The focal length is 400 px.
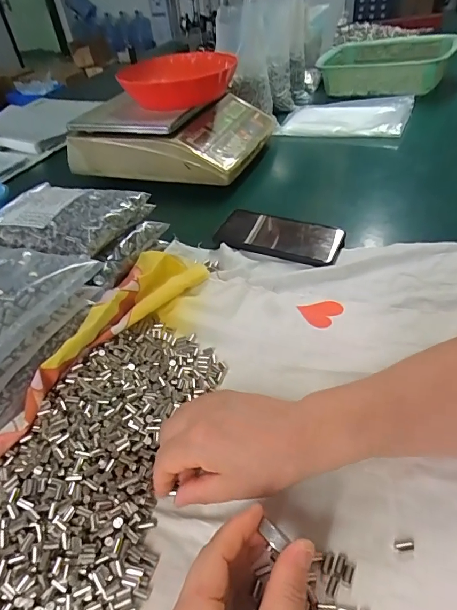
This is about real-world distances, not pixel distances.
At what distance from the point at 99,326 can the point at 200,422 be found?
177 mm

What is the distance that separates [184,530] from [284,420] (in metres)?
0.107

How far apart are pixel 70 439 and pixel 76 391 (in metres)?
0.054

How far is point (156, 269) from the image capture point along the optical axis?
454 millimetres

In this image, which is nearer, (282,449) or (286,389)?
(282,449)

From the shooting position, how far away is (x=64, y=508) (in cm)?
28.0

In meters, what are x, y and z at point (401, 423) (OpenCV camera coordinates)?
(0.114, 0.079, 0.265)

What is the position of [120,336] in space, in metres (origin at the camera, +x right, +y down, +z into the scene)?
(-0.113, 0.033, 0.421)

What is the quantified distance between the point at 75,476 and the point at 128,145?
540mm

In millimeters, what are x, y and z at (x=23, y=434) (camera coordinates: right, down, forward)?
(-165, 104, 322)

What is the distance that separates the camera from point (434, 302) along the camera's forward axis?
16.33 inches

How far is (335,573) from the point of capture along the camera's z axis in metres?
0.250

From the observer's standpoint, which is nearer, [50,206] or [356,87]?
[50,206]

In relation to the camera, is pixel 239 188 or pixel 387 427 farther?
pixel 239 188

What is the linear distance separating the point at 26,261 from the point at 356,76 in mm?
876

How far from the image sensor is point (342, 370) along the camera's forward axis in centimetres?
36.5

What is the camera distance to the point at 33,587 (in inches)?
9.82

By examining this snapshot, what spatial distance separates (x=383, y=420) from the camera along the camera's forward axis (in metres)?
0.264

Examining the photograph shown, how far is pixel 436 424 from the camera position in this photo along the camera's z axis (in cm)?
26.6

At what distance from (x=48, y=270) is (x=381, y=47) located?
1011 mm

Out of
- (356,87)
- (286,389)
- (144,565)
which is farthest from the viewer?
(356,87)

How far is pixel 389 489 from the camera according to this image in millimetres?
283

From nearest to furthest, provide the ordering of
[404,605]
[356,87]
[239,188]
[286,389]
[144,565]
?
[404,605] < [144,565] < [286,389] < [239,188] < [356,87]
